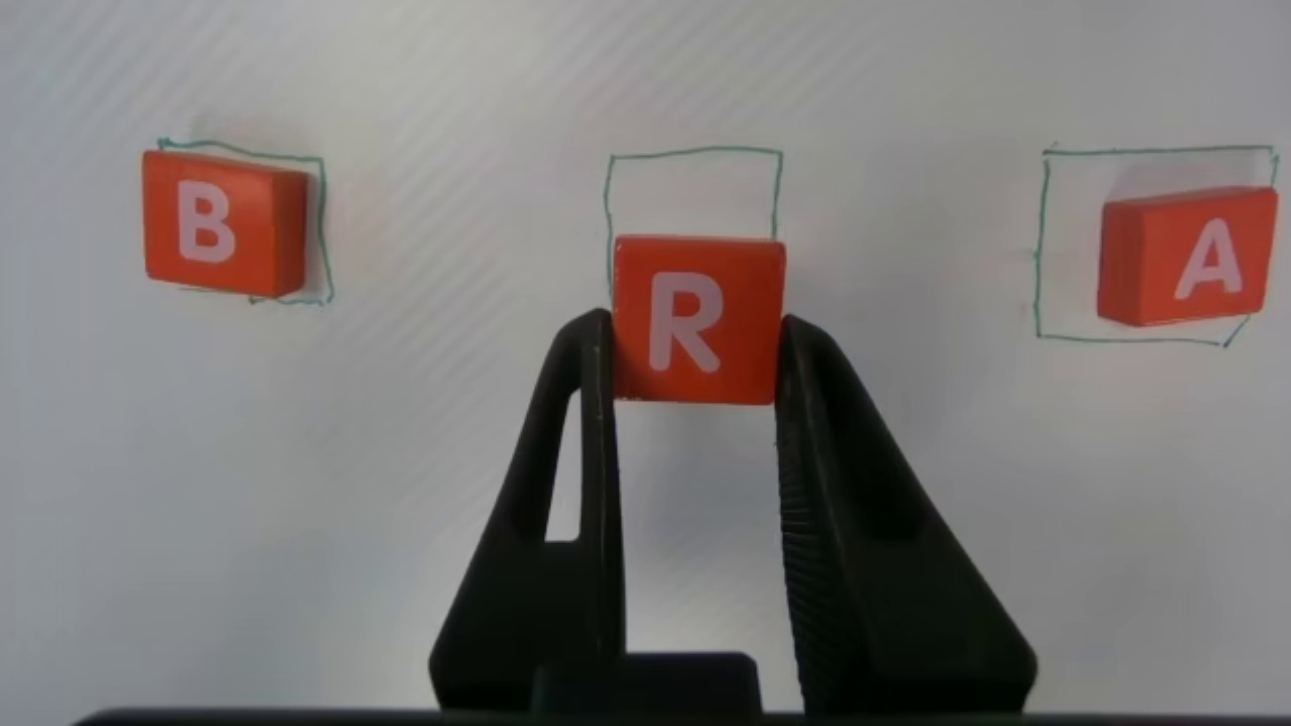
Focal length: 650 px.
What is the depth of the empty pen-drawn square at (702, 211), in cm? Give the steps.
True span ≈ 4.2 cm
Opposite edges: (606, 220), (777, 204)
Span in the image = √((777 - 606)² + (220 - 204)²) = 172 px
Depth = focal length · true span / span in the image = 650 · 4.2 / 172 = 15.9 cm
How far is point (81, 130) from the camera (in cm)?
15.5
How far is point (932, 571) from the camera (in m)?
0.075
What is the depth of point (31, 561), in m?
0.186
